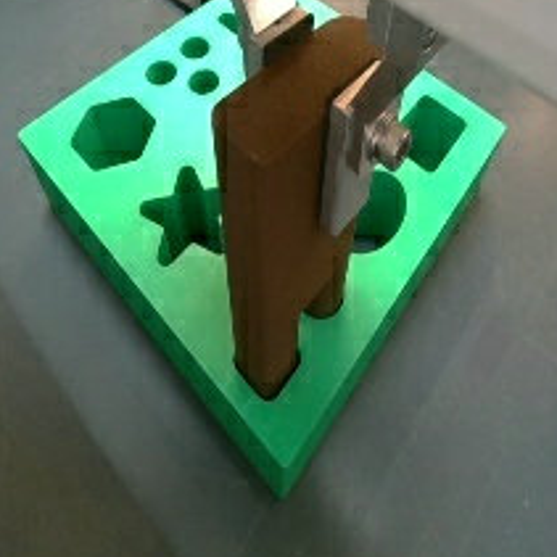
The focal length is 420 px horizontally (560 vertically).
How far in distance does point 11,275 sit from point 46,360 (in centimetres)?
5.9

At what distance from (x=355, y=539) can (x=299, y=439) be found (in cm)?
6.3

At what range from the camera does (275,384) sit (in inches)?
7.66

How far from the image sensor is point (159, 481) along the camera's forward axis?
0.23 meters

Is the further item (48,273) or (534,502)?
(48,273)

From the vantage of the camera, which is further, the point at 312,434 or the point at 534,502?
the point at 534,502

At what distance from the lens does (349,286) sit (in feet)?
0.73

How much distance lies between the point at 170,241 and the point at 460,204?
19.0cm

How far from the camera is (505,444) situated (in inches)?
9.48

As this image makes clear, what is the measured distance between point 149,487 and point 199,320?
0.07 metres

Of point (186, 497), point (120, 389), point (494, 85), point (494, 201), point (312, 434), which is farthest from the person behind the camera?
point (494, 85)

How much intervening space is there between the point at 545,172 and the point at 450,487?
223 mm

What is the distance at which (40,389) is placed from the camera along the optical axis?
234mm

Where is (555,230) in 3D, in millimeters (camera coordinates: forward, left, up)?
(310, -211, 27)

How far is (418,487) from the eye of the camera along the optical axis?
0.754 feet

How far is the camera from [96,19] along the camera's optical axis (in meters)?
0.40

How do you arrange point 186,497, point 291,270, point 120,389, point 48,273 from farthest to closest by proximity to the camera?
point 48,273
point 120,389
point 186,497
point 291,270

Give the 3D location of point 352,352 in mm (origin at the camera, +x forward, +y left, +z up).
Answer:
(207, -37, -28)

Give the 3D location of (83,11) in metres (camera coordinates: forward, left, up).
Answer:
(0.407, 0.196, 0.201)

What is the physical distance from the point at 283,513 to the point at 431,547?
0.257ft

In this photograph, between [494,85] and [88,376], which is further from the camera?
[494,85]

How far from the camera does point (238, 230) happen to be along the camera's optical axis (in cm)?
13.5

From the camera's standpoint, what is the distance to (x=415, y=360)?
261 mm
